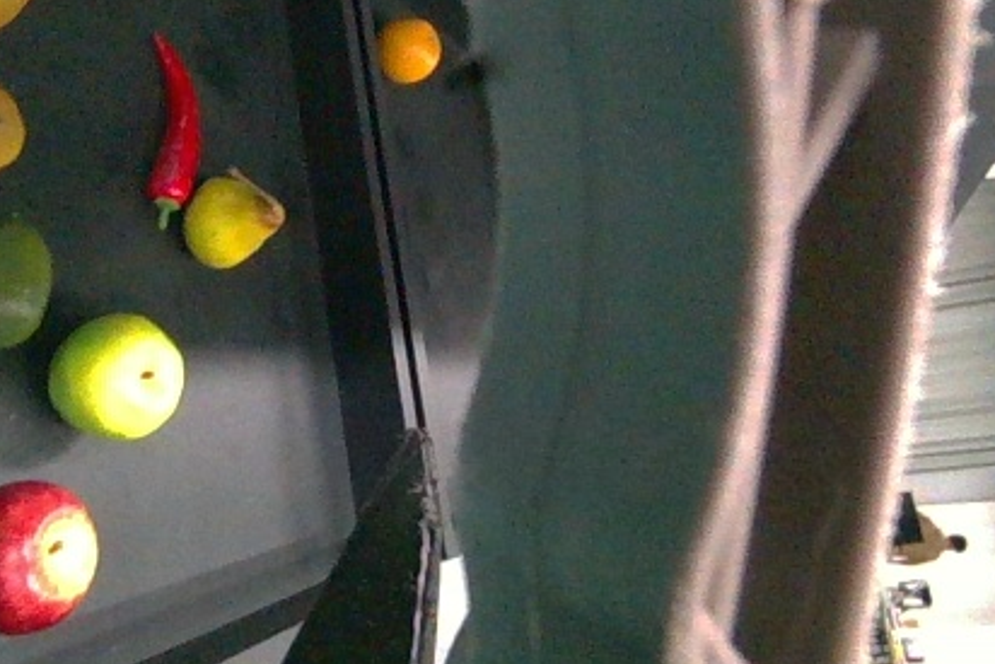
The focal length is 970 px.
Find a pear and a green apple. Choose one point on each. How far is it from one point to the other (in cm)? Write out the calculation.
Pear: at (230, 216), depth ≈ 72.7 cm
Green apple: at (117, 373), depth ≈ 57.2 cm
Gap in the image plane ≈ 11.1 cm
Depth gap = 72.7 - 57.2 = 15.5 cm
Distance = sqrt(gap in the image plane^2 + depth gap^2) = sqrt(11.1^2 + 15.5^2) = 19.1 cm
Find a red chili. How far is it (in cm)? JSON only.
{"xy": [170, 182], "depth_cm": 71.9}
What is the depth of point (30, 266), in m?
0.546
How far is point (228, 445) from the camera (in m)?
0.740
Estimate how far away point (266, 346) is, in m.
0.815
